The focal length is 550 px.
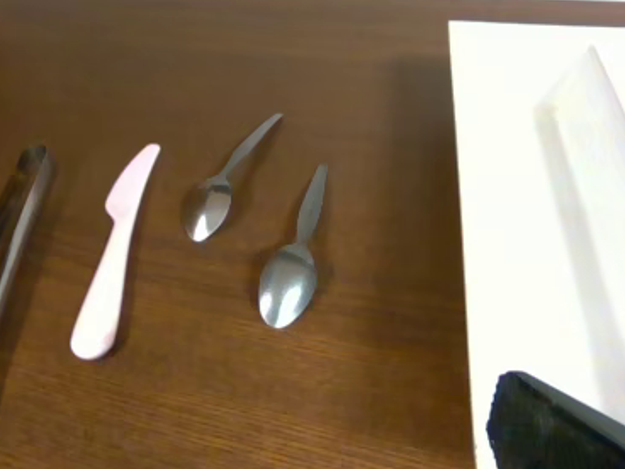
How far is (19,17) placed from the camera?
1.758 feet

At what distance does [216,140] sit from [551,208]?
0.215 m

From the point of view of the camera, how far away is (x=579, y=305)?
0.949 ft

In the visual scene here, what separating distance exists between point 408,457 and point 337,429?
3.0 centimetres

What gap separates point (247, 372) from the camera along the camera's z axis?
25.5 centimetres

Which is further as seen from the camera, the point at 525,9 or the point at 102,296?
the point at 525,9

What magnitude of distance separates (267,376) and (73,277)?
123 mm

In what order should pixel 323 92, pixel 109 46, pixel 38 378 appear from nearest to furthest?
pixel 38 378 < pixel 323 92 < pixel 109 46

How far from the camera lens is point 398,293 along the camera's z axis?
0.292 meters

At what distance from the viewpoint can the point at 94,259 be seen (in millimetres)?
301

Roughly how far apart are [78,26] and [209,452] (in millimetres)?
458

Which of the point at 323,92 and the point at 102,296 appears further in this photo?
the point at 323,92

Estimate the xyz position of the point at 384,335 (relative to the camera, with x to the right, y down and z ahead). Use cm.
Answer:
(3.3, 4.8, 27.3)

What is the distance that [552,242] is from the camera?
319mm

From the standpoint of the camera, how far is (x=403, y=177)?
35.7cm

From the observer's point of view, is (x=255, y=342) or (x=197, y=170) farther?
(x=197, y=170)

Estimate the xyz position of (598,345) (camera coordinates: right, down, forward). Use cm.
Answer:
(12.9, 5.0, 27.3)

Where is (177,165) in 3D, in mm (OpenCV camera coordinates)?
(-91, -46, 361)

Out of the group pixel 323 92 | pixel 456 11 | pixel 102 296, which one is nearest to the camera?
pixel 102 296

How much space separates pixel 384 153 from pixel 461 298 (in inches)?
4.80

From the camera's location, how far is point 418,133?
0.392m

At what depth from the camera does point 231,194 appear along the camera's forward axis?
342mm
